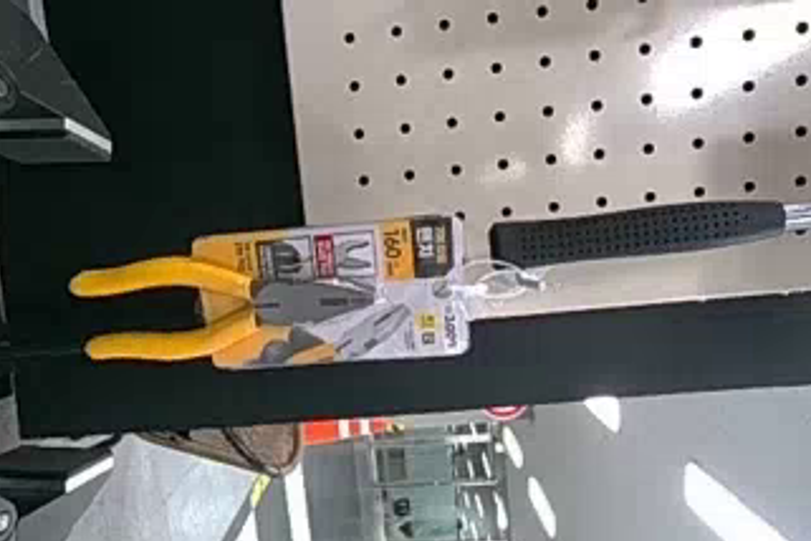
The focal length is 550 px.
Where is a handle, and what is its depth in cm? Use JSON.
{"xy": [675, 228], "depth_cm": 26.3}
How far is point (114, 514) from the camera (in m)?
1.76
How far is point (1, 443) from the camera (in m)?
0.45
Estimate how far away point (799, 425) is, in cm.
224.6
